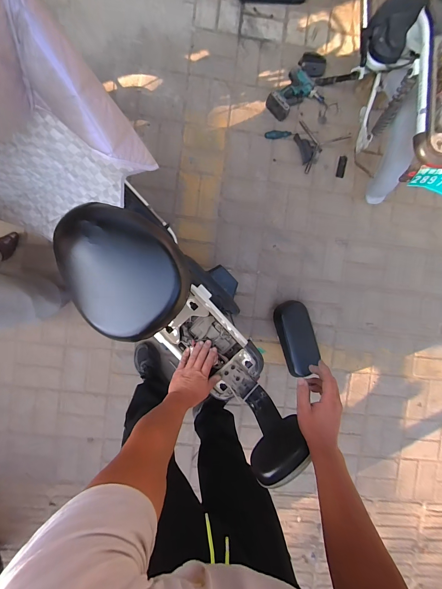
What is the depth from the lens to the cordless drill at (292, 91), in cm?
114.0
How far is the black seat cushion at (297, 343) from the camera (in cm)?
115.2
